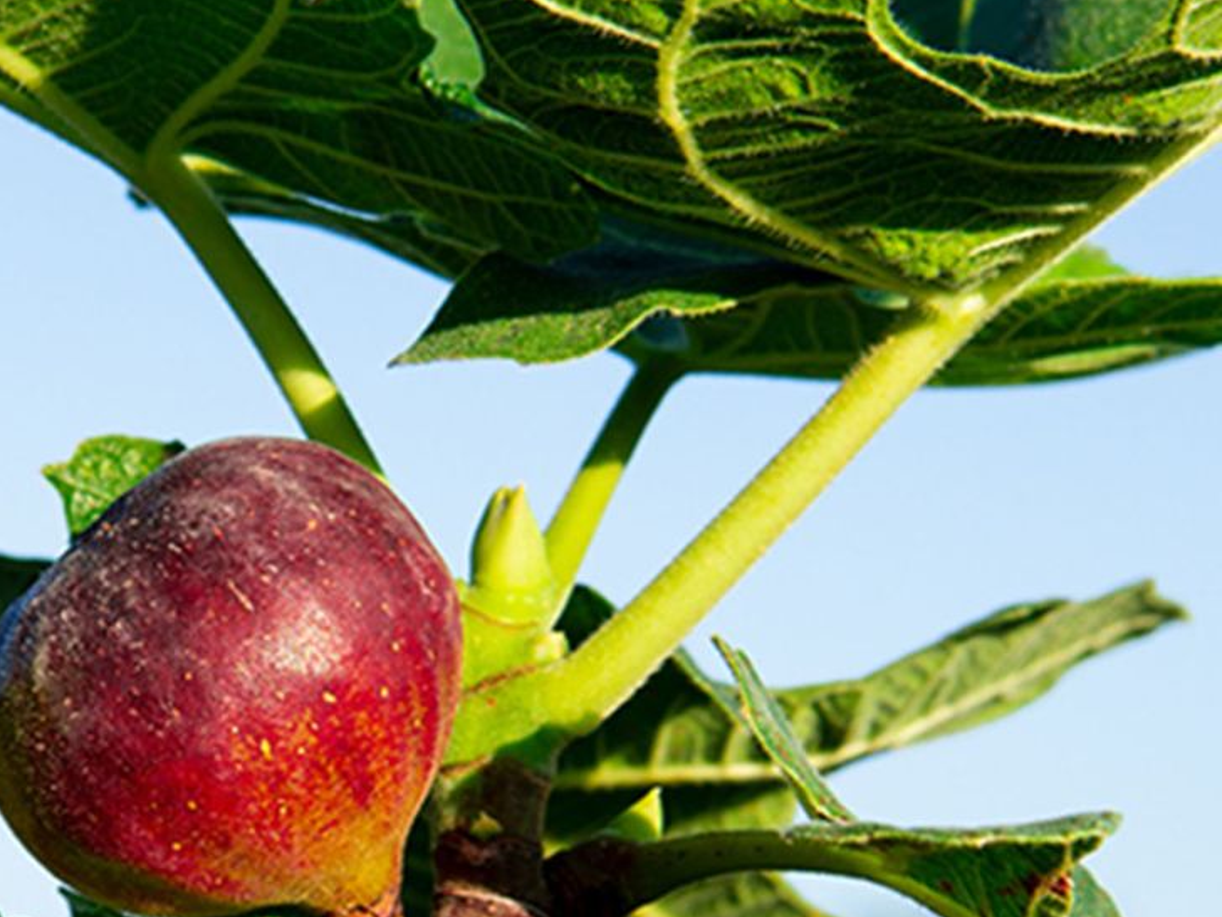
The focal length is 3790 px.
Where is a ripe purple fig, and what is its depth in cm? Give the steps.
Position in the image: (227, 691)
Edges: (74, 884), (388, 489)
Size in the image = √((388 - 74)² + (884 - 489)²) = 505 px
True size ≈ 4.5 cm
Depth = focal length · true size / size in the image = 3790 · 4.5 / 505 = 33.8 cm
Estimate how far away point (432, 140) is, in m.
0.373
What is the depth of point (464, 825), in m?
0.360
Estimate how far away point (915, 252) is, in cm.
36.2
